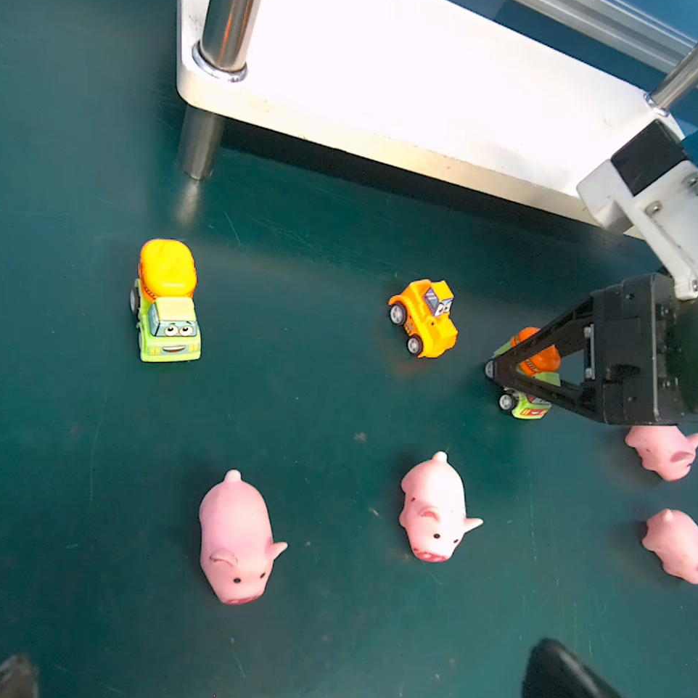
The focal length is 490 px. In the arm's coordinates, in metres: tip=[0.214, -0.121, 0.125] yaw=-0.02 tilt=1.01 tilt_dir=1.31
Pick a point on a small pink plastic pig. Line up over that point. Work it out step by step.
Small pink plastic pig: at (240, 551)
Going straight down, the gripper lands at: (162, 675)
Offset right in the image ≈ 0.022 m
Offset up in the image ≈ 0.040 m
Image right, in the arm's axes = (cos(yaw), sin(yaw)) = (cos(-0.02), sin(-0.02)) = (1.000, -0.020)
Image up, in the arm's axes = (-sin(yaw), cos(yaw)) = (0.020, 1.000)
Move = offset right × image right + offset up × image up = 0.022 × (1.000, -0.020) + 0.040 × (0.020, 1.000) = (0.023, 0.040) m
New position = tip + move = (0.214, -0.121) + (0.023, 0.040) = (0.237, -0.081) m
Length of the move = √(0.023² + 0.040²) = 0.046 m
Lined up before the move (within 0.02 m)? 0.046 ≥ 0.02, so no
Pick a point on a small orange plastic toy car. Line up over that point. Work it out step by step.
Small orange plastic toy car: at (419, 310)
Going straight down, the gripper lands at: (162, 675)
Offset right in the image ≈ 0.134 m
Offset up in the image ≈ 0.183 m
Image right, in the arm's axes = (cos(yaw), sin(yaw)) = (cos(-0.02), sin(-0.02)) = (1.000, -0.020)
Image up, in the arm's axes = (-sin(yaw), cos(yaw)) = (0.020, 1.000)
Move = offset right × image right + offset up × image up = 0.134 × (1.000, -0.020) + 0.183 × (0.020, 1.000) = (0.138, 0.180) m
New position = tip + move = (0.214, -0.121) + (0.138, 0.180) = (0.352, 0.059) m
Length of the move = √(0.138² + 0.180²) = 0.227 m
Lined up before the move (within 0.02 m)? 0.227 ≥ 0.02, so no
